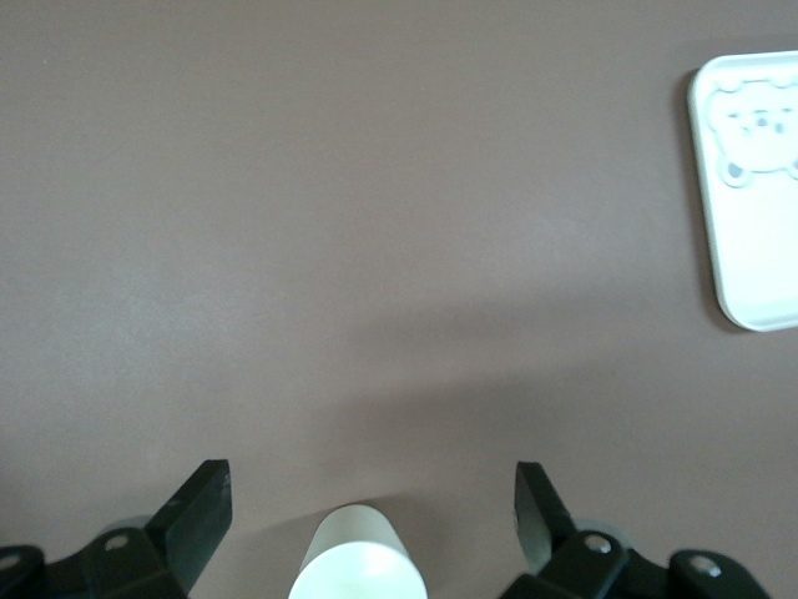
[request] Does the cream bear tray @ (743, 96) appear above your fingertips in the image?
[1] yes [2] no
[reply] [1]
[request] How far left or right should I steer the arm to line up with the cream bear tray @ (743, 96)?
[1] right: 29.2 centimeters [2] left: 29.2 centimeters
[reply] [1]
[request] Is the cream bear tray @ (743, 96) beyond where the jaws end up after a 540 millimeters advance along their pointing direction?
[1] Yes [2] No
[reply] [2]
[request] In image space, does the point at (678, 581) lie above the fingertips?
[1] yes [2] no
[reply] [2]
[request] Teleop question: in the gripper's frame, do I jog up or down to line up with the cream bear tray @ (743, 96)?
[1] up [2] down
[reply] [1]
